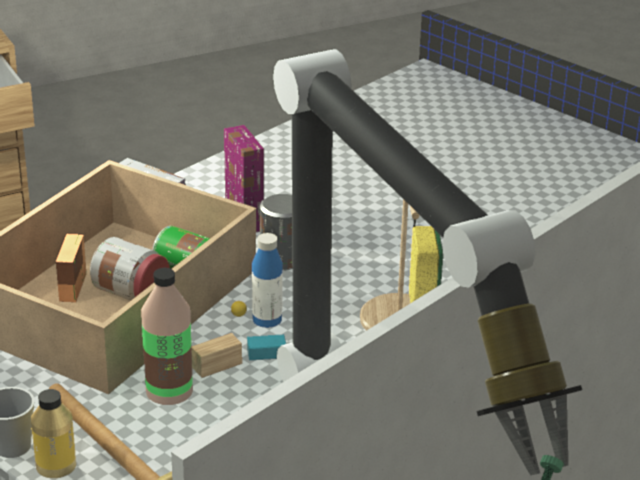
Which is nearest the camera out of the spot at pixel (x=286, y=209) and the spot at pixel (x=186, y=325)?
The spot at pixel (x=186, y=325) is closer to the camera.

Does the bottle at (x=267, y=283) lie beyond 100 cm of the camera?
yes

Please tell me the depth of the block at (x=264, y=346) as seen from the camera.
Maybe 225 cm.

how far the bottle at (x=267, y=283) from the spot at pixel (x=120, y=242)
Around 26 cm, point to point.

